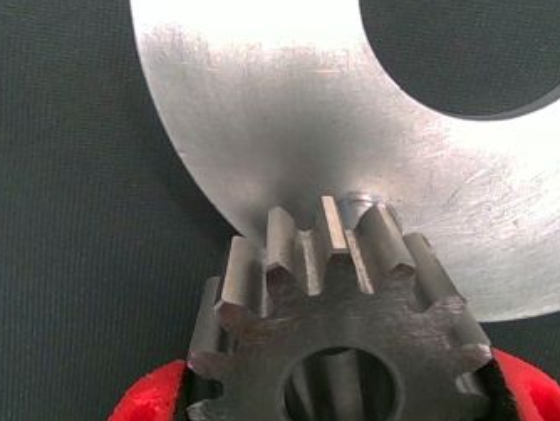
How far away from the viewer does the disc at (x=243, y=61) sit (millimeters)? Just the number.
125
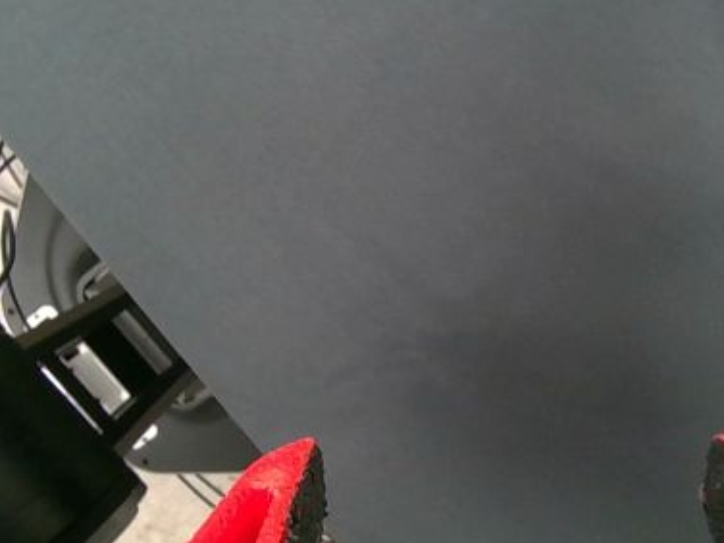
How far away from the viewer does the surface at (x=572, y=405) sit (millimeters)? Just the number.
202
